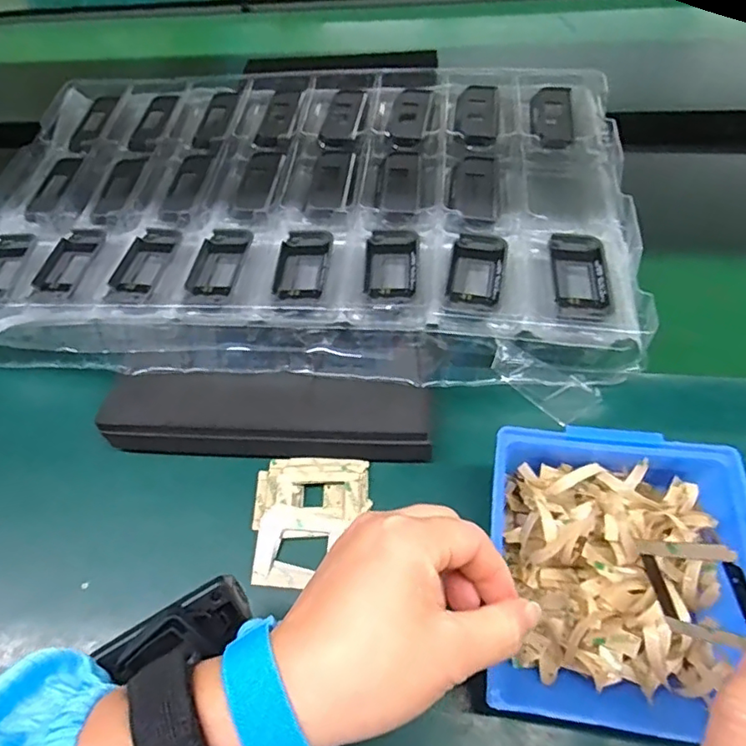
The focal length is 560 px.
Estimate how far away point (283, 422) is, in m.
0.356
